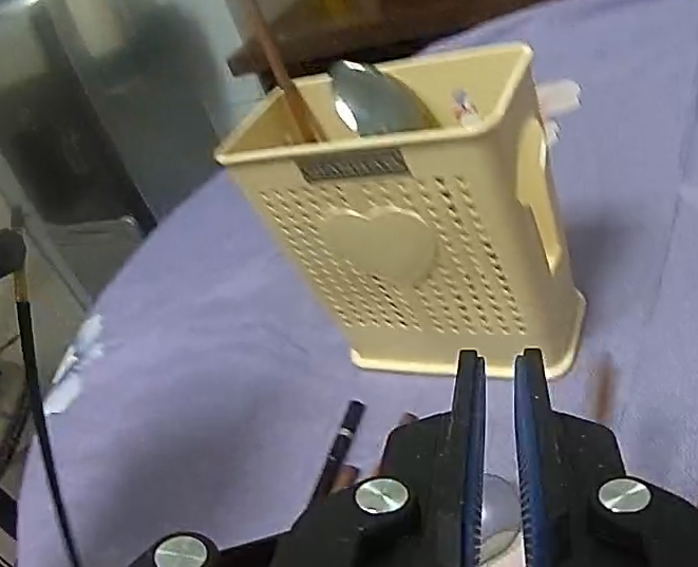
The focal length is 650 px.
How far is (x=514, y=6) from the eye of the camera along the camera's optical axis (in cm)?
79.0

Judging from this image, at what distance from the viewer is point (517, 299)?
287mm

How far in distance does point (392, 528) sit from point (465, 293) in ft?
0.741

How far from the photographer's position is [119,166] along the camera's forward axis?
3.576 ft

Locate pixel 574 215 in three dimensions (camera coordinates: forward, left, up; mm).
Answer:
(400, -145, 43)

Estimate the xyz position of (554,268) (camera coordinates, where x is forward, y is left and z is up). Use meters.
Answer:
(0.298, -0.097, 0.006)

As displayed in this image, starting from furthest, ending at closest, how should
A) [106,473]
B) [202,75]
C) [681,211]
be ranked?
[202,75] → [106,473] → [681,211]

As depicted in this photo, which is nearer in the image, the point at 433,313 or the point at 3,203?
the point at 433,313

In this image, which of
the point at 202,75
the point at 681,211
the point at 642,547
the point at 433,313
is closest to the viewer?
the point at 642,547

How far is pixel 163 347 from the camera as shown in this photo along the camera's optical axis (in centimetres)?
48.1

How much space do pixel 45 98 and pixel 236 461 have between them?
882 mm

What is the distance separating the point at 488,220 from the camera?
0.839ft

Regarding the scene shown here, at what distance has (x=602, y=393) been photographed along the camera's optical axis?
299mm

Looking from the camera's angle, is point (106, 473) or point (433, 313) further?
point (106, 473)

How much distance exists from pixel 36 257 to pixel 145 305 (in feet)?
2.956

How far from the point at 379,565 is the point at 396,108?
0.247 metres

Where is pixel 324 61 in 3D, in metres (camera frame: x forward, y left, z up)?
(1.039, 0.049, 0.364)

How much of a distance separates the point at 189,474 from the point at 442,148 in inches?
10.09

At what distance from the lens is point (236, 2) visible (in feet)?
3.560

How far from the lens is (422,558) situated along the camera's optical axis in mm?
75

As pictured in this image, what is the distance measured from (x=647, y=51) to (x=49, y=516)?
0.608 meters

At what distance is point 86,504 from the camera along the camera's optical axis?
393 mm

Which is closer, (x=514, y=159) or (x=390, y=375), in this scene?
(x=514, y=159)
